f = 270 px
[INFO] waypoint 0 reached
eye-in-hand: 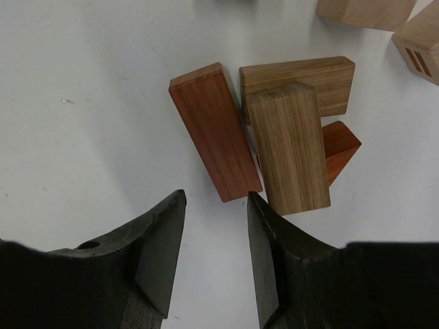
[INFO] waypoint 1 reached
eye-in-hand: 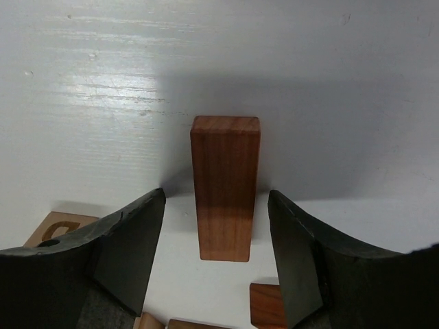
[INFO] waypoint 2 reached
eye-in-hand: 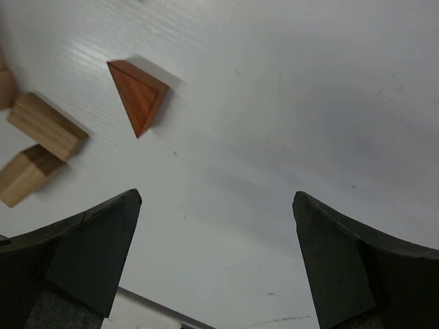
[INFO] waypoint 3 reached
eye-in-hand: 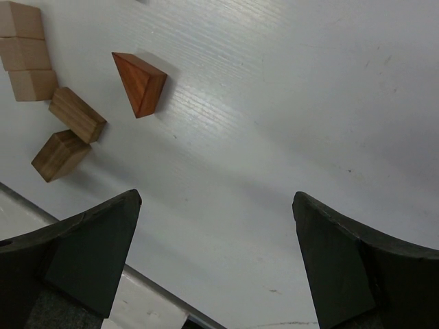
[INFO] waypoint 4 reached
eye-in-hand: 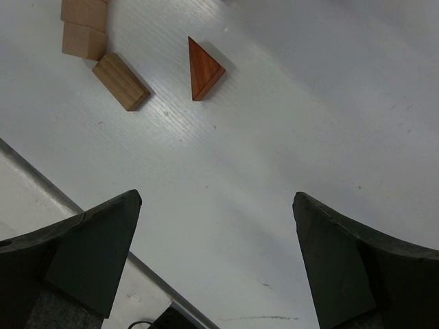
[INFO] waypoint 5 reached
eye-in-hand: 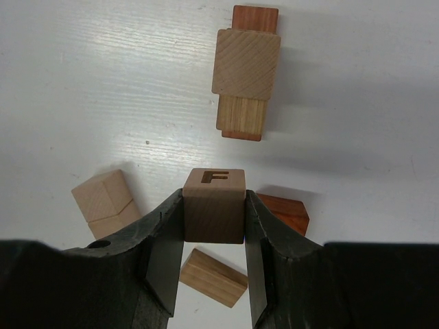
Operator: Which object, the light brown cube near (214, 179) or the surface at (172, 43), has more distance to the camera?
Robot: the surface at (172, 43)
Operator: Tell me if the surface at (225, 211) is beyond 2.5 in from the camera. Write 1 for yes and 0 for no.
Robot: 1
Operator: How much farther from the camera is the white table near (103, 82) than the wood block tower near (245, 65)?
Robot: roughly 3.3 in
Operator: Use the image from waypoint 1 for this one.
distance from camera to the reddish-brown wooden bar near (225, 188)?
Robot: roughly 5.1 in
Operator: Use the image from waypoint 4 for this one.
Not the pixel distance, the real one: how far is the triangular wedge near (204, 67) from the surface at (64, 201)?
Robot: roughly 9.9 in
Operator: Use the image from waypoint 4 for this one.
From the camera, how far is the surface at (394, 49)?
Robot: roughly 9.7 in
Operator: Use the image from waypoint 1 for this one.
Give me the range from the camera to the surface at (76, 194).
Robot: roughly 6.1 in
